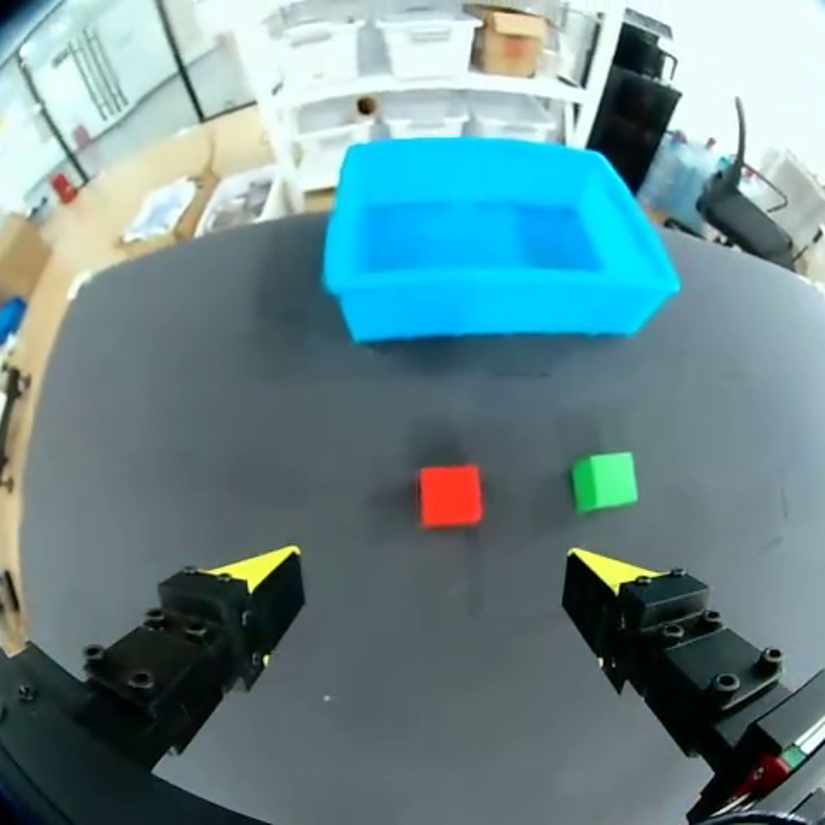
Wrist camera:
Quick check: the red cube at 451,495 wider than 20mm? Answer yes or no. Yes.
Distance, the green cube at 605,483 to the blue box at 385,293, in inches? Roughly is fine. Somewhere around 7in.
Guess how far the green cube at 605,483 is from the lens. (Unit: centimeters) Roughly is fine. Estimated at 19cm.
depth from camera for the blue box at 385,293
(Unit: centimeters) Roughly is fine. Roughly 20cm.
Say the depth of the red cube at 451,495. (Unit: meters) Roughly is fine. It's about 0.19m away.
